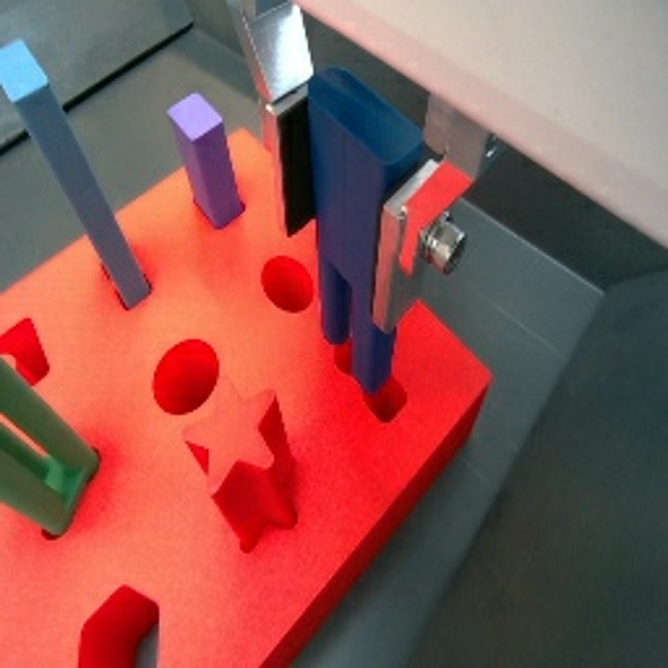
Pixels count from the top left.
depth at point (280, 585) = 0.17 m
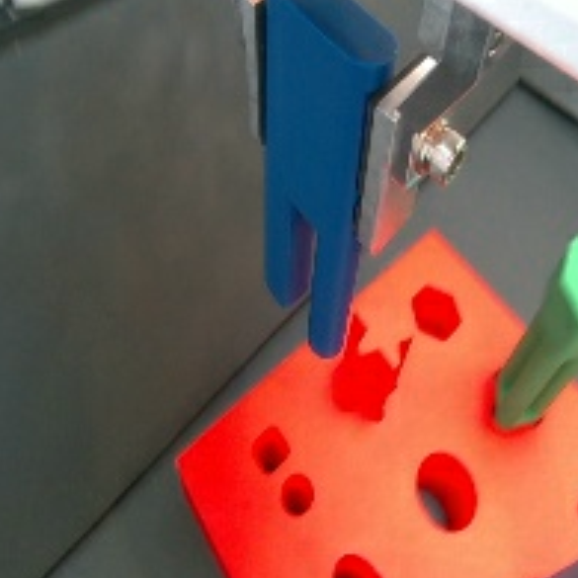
depth at point (48, 200) = 0.27 m
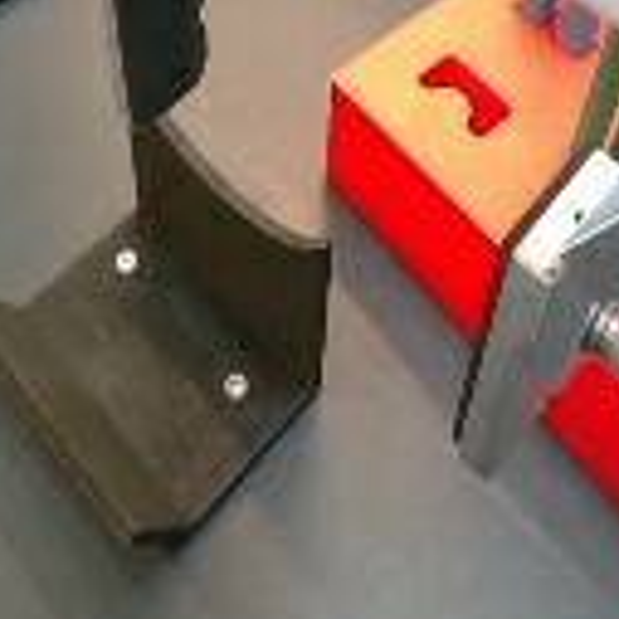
depth at point (153, 168) = 0.36 m
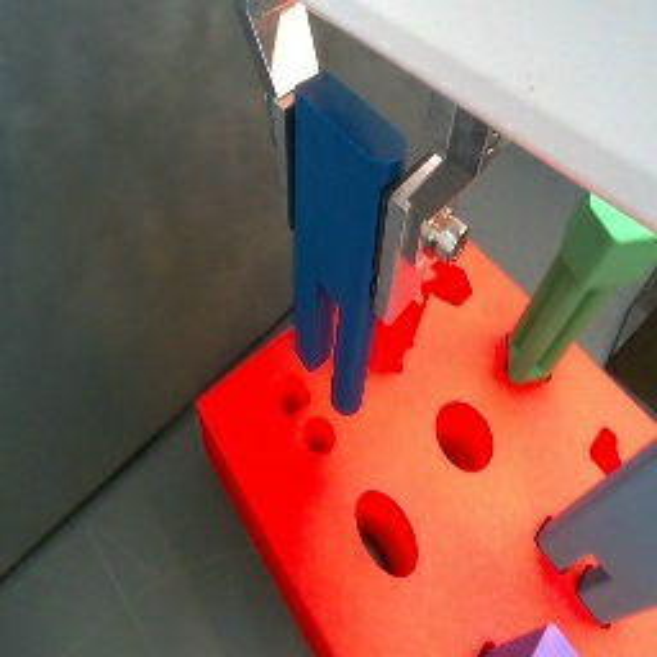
depth at point (545, 524) = 0.22 m
